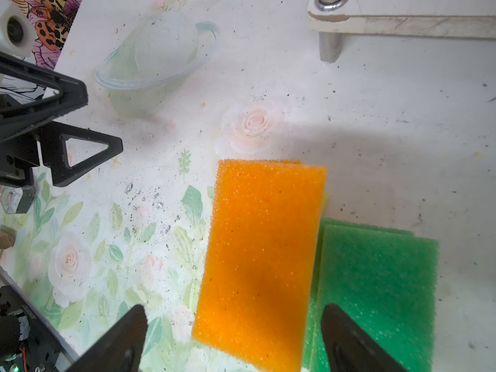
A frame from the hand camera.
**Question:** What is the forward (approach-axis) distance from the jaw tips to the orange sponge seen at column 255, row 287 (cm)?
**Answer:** Roughly 2.7 centimeters ahead of the tips.

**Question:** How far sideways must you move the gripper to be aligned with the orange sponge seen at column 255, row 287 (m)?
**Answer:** 0.012 meters to the right.

